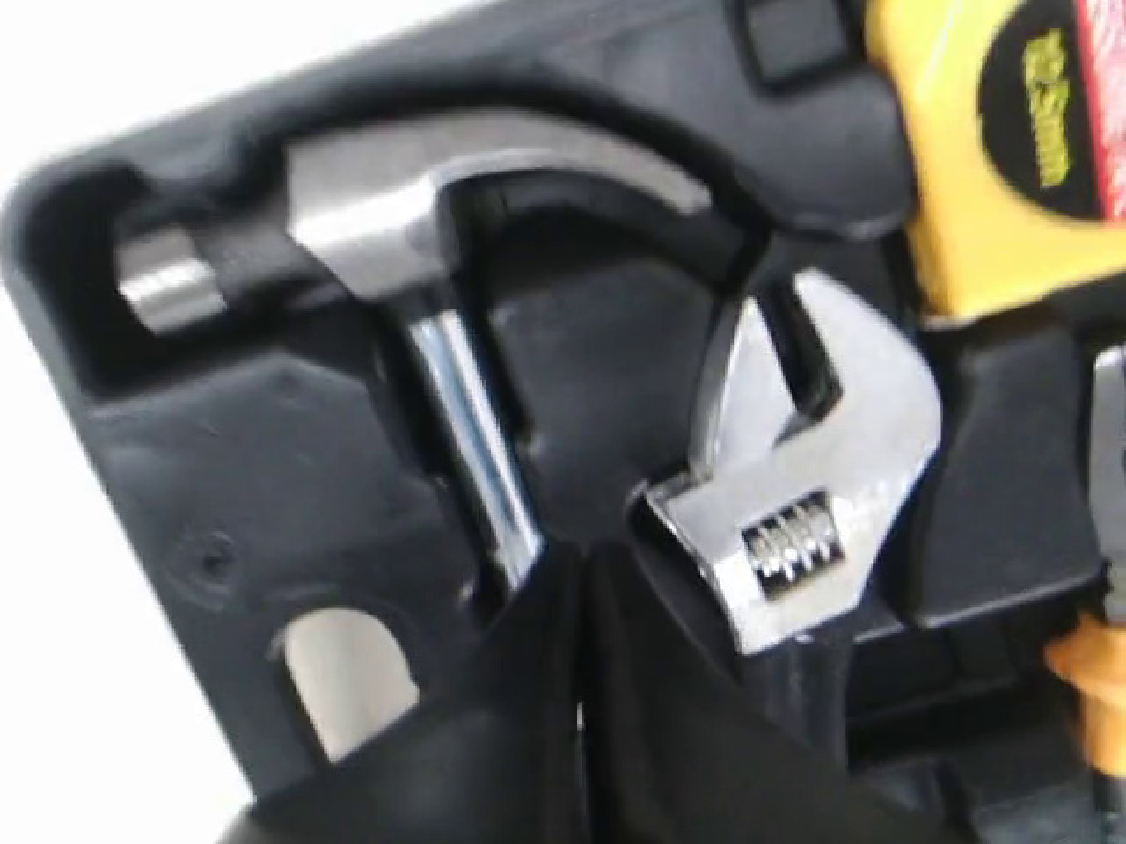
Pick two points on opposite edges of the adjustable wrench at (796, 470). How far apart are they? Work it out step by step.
True size: about 3.7 cm
Edge pixels: (696, 419), (895, 520)
Size in pixels = sqrt((895 - 696)^2 + (520 - 419)^2) = 223 px
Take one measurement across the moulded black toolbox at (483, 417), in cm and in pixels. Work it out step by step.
True size: about 16.6 cm
Edge pixels: (71, 413), (1082, 423)
Size in pixels = sqrt((1082 - 71)^2 + (423 - 413)^2) = 1011 px
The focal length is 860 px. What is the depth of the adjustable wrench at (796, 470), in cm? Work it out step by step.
Depth = focal length * true size / size in pixels = 860 * 3.7 / 223 = 14.3 cm
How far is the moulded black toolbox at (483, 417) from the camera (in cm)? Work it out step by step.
Depth = focal length * true size / size in pixels = 860 * 16.6 / 1011 = 14.1 cm
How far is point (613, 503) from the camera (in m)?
0.151
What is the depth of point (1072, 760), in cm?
16.1
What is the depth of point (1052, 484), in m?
0.145
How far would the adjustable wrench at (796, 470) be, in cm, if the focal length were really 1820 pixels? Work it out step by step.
Depth = focal length * true size / size in pixels = 1820 * 3.7 / 223 = 30.2 cm
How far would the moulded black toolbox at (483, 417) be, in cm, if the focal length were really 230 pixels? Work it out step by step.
Depth = focal length * true size / size in pixels = 230 * 16.6 / 1011 = 3.8 cm
